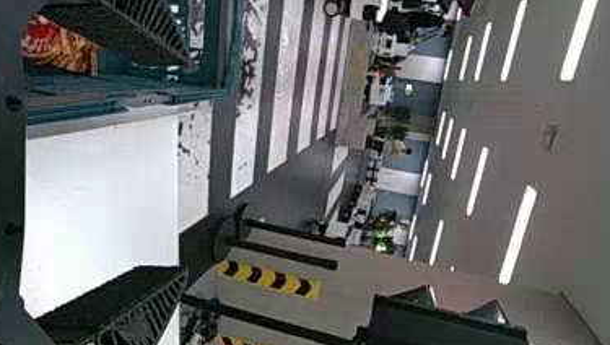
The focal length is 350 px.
The range from the camera to the spot at pixel column 550, row 225 is 3.2m.
The estimated distance from the spot at pixel column 566, row 98 to the spot at pixel column 550, row 225 is 1.3m.
Checking the spot at pixel column 566, row 98 against the spot at pixel column 34, row 194, the farther from the camera turns out to be the spot at pixel column 566, row 98.
The distance of the spot at pixel column 472, row 205 from the spot at pixel column 34, row 194 is about 6.6m.
The spot at pixel column 246, row 274 appears at a camera distance of 2.7m.
Measured from the camera, the spot at pixel column 472, row 205 is 6.1m away.
Comparing the spot at pixel column 472, row 144 with the spot at pixel column 314, row 126, the nearer to the camera is the spot at pixel column 314, row 126.
